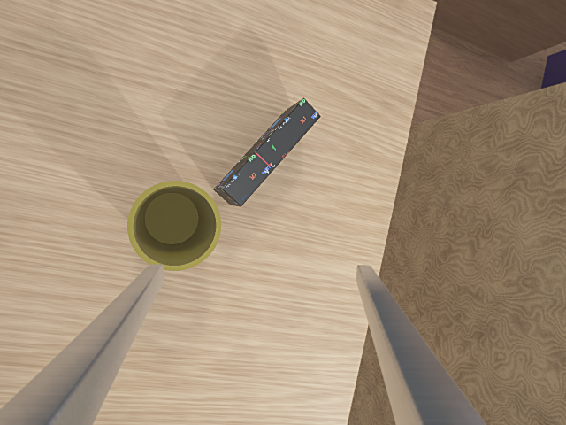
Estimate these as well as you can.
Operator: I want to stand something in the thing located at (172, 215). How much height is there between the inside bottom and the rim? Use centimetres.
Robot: 8.4 centimeters
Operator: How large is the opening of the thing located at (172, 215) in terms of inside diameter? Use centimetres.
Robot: 5.7 centimeters
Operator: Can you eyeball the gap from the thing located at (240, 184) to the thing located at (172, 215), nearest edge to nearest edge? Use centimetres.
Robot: 1.5 centimeters
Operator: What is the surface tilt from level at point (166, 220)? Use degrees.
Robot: 0°
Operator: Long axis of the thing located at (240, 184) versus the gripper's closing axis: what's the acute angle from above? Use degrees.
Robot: 48°
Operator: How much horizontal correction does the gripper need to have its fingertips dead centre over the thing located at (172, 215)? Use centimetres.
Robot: 2.4 centimeters
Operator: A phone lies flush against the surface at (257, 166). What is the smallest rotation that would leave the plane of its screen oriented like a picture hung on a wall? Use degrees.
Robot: 90°
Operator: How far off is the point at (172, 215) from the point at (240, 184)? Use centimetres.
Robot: 7.8 centimeters
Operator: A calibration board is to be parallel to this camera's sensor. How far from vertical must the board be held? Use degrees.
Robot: 72°
